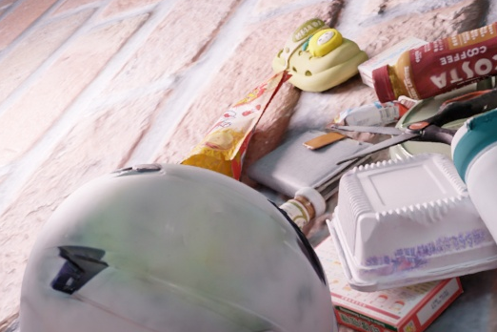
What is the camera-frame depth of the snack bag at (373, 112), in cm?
101.4
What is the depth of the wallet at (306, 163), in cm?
98.5
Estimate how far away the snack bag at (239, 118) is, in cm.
108.1
